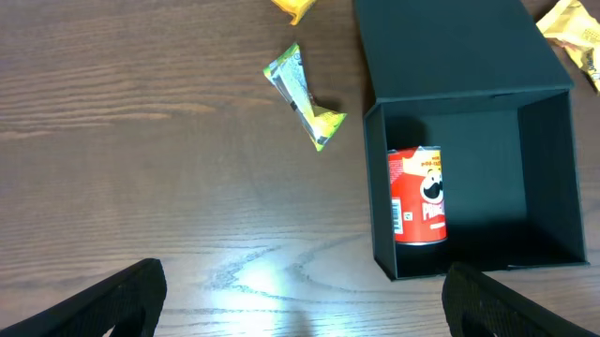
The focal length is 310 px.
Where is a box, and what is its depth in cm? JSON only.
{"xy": [472, 80], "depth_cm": 30.6}
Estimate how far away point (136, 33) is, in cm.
39.3
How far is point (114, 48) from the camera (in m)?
0.393
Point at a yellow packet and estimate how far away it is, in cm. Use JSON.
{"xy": [567, 24], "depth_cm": 35.7}
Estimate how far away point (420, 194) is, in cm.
31.7
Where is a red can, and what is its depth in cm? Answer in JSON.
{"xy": [415, 163], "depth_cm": 31.7}
